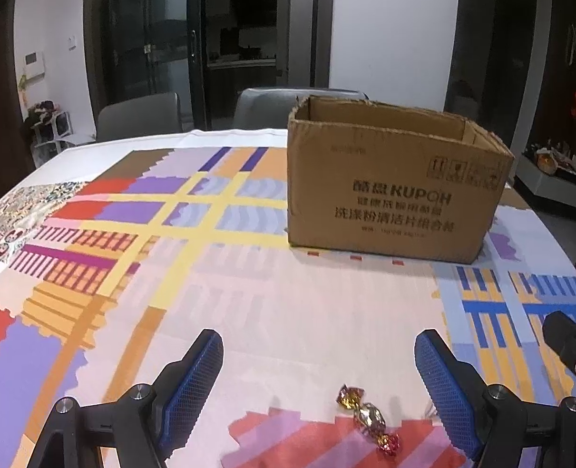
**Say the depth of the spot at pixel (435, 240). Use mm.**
298mm.

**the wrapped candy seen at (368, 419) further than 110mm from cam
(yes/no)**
Yes.

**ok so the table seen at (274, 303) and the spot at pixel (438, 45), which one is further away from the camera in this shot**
The spot at pixel (438, 45).

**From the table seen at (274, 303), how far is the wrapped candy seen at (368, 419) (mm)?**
144mm.

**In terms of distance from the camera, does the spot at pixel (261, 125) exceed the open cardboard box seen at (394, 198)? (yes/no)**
Yes.

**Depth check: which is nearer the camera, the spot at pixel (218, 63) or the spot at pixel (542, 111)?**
The spot at pixel (542, 111).

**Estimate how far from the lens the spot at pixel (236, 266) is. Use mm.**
325mm.

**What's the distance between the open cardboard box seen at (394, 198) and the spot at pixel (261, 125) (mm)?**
579mm.

